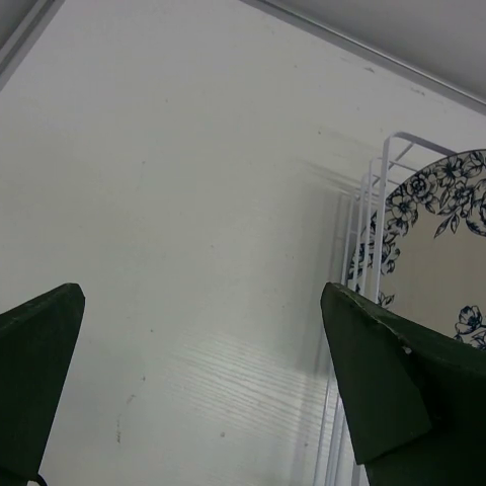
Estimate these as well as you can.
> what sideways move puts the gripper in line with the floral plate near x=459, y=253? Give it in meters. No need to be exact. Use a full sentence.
The sideways correction needed to align the end effector with the floral plate near x=459, y=253 is 0.21 meters right.
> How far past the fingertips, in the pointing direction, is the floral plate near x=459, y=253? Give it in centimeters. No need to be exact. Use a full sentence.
Counting only the direction the gripper points, the floral plate near x=459, y=253 is ahead of the jaw tips by 13 centimeters.
